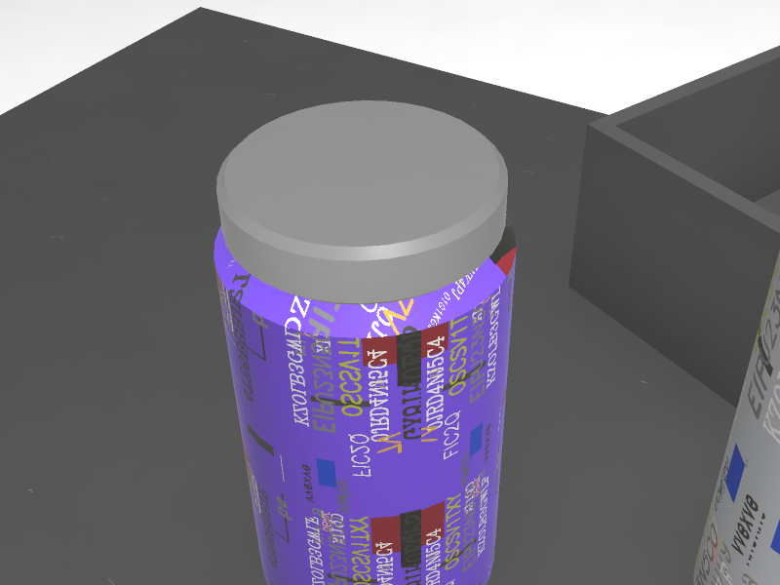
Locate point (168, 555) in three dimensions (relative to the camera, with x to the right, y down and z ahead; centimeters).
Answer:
(-6.9, 8.1, 31.9)

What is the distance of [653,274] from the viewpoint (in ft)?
1.225

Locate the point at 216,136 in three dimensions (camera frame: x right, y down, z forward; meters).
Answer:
(-0.087, -0.079, 0.520)

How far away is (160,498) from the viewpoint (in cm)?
33.6

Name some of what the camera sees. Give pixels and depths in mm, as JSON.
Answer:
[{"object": "jar", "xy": [369, 340], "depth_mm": 215}]

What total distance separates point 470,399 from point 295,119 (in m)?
0.078

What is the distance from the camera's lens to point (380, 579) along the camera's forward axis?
26.6 centimetres

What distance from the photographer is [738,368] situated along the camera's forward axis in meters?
0.355

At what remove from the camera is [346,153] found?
0.767ft

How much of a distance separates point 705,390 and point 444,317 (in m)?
0.186

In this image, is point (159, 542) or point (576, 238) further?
point (576, 238)

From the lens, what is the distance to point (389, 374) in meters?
0.222

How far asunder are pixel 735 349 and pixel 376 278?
0.190 meters

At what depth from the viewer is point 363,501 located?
0.247 m

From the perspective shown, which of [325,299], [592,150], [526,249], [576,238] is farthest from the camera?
[526,249]

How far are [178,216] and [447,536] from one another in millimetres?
248

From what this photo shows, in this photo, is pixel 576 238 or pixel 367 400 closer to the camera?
pixel 367 400

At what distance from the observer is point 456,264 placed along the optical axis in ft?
0.704
